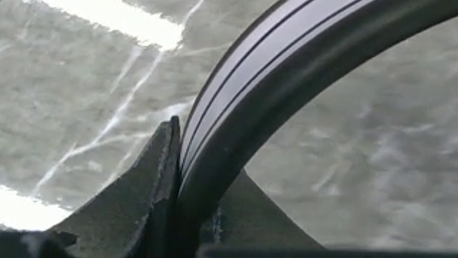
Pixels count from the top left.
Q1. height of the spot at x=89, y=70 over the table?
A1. 0.0 centimetres

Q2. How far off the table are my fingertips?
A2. 19.7 centimetres

